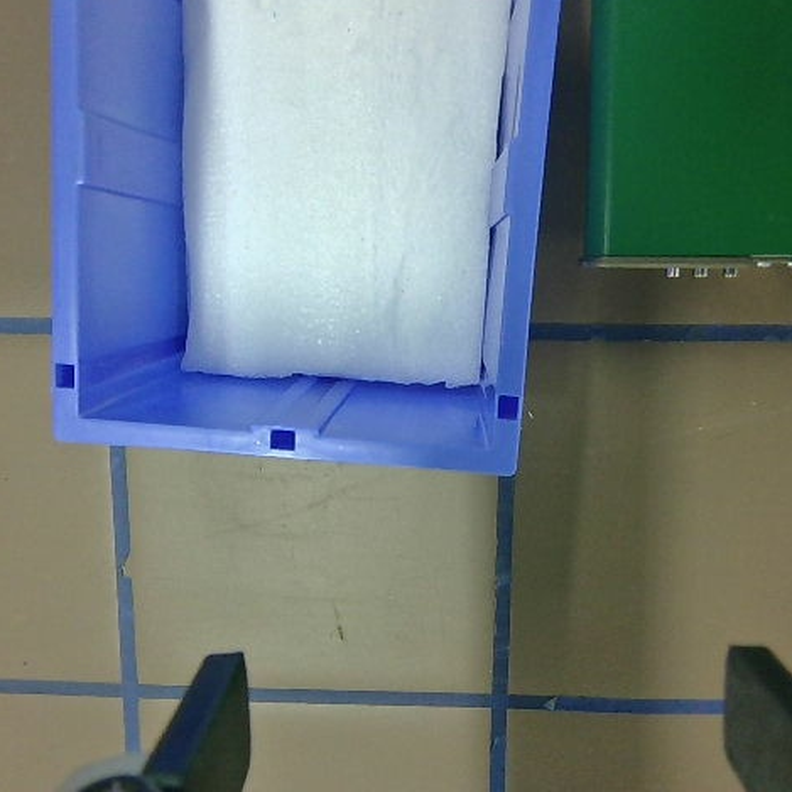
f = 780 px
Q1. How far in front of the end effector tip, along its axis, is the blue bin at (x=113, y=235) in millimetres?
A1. Approx. 208 mm.

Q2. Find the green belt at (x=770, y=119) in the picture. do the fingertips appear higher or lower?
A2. Lower.

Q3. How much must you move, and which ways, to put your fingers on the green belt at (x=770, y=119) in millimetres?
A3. Right by 152 mm, up by 161 mm, forward by 232 mm.

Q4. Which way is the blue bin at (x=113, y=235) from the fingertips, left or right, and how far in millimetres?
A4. Left by 153 mm.

